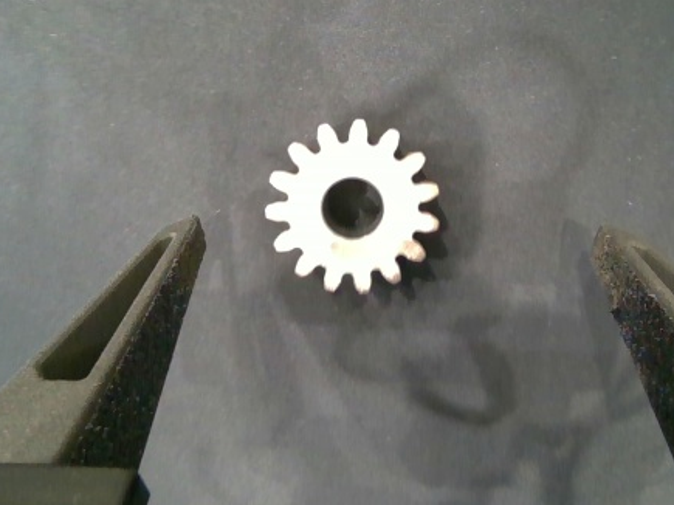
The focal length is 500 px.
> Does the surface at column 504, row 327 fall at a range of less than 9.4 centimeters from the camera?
no
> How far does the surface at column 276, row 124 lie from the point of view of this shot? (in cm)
approx. 14.2 centimeters
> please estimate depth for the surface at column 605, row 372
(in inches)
approx. 6.1 inches
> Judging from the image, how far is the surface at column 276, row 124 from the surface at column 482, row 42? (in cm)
approx. 6.1 centimeters
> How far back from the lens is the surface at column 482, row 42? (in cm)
approx. 13.6 centimeters
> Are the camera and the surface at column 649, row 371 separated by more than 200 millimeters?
no
